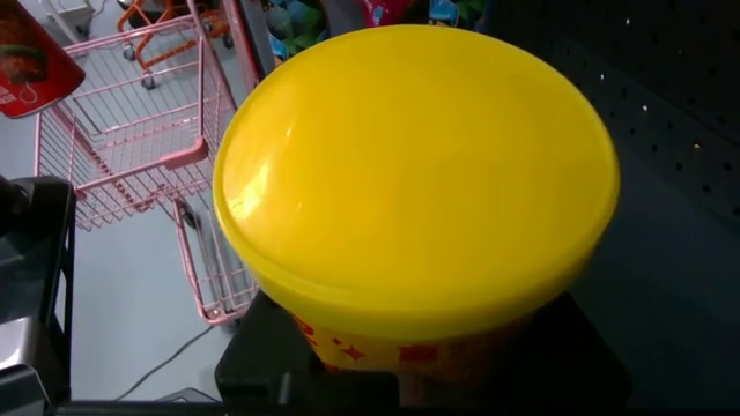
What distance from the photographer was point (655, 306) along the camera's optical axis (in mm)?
265

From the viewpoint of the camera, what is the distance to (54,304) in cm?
43.8

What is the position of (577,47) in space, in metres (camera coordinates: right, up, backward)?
(0.197, 0.154, -0.364)

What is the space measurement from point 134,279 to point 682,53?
1.736 metres

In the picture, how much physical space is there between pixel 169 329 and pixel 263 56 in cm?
121.9

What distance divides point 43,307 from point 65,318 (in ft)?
0.109

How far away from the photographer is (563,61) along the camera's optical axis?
0.388 m

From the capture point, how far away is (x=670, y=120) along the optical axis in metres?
0.303

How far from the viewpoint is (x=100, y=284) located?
1.525 metres

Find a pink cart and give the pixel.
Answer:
(150,150)

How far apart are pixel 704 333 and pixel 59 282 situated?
63.1cm

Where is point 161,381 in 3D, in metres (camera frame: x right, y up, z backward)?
(-0.695, -0.574, -1.265)

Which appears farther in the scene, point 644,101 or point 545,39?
point 545,39

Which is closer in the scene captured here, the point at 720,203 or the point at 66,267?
the point at 720,203

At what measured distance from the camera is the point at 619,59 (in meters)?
0.326

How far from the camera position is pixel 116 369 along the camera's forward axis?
132.1 cm

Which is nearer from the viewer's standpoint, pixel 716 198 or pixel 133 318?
pixel 716 198

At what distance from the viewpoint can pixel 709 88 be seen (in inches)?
10.51
